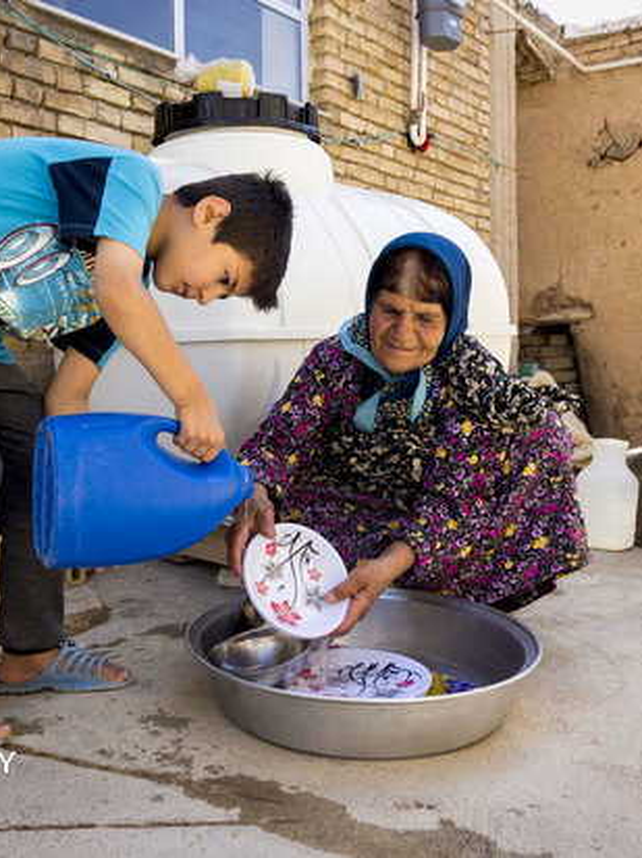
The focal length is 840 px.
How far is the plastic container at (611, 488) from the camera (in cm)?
289.6
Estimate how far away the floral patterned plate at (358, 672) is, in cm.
164.5
